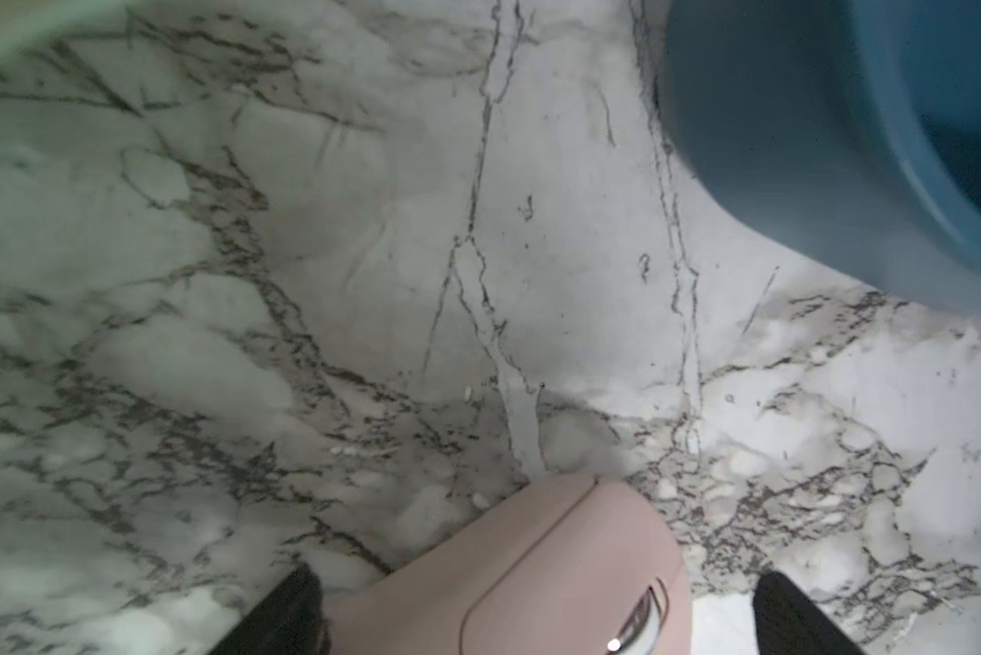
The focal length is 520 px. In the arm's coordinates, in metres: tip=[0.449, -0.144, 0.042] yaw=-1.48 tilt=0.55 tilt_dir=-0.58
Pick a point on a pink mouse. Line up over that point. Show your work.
Pink mouse: at (514, 650)
Spot straight below the gripper: (522, 588)
Gap right in the image ≈ -0.004 m
Gap up in the image ≈ -0.009 m
Image right, in the arm's axes = (cos(yaw), sin(yaw)) = (cos(-1.48), sin(-1.48)) = (0.091, -0.996)
Image up, in the arm's axes = (-sin(yaw), cos(yaw)) = (0.996, 0.091)
Move = gap right * image right + gap up * image up = -0.004 * (0.091, -0.996) + (-0.009) * (0.996, 0.091) = (-0.009, 0.003) m
New position = tip + move = (0.449, -0.144) + (-0.009, 0.003) = (0.440, -0.141) m
Length of the move = sqrt((-0.009)^2 + 0.003^2) = 0.009 m
Lined up before moving (within 0.02 m)? 0.009 < 0.02, so yes
